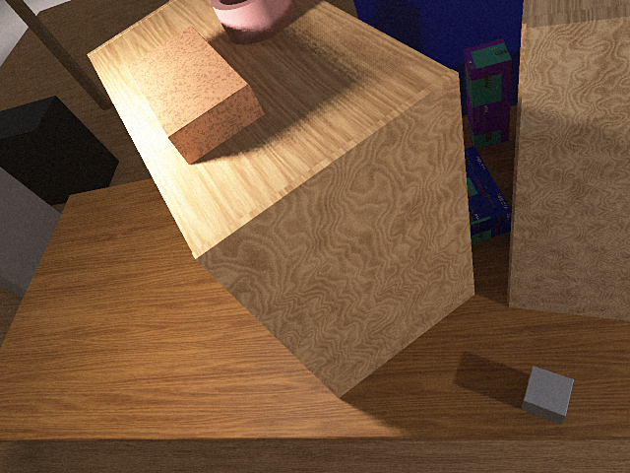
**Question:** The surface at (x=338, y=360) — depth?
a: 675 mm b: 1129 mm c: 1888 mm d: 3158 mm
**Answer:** a

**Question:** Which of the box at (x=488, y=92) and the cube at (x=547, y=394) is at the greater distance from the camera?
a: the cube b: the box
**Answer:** b

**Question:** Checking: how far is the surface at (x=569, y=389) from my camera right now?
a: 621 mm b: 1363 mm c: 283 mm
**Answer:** a

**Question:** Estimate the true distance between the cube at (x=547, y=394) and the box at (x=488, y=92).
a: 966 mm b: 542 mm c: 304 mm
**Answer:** b

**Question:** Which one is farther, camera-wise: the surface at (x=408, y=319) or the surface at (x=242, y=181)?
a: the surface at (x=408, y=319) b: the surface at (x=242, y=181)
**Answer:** a

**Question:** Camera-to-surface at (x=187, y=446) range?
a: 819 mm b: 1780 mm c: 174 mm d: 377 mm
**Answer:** b

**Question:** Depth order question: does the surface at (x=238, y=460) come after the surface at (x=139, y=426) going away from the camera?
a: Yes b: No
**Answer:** a

